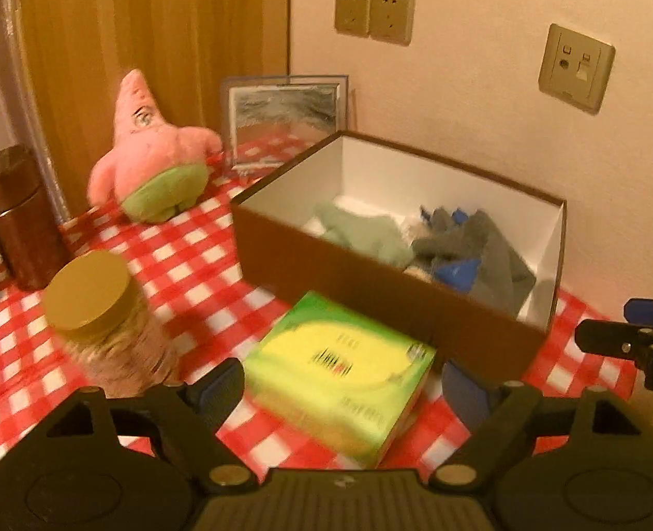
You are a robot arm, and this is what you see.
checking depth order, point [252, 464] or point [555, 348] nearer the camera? point [252, 464]
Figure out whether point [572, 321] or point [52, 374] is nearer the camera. point [52, 374]
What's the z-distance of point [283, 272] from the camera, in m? 0.420
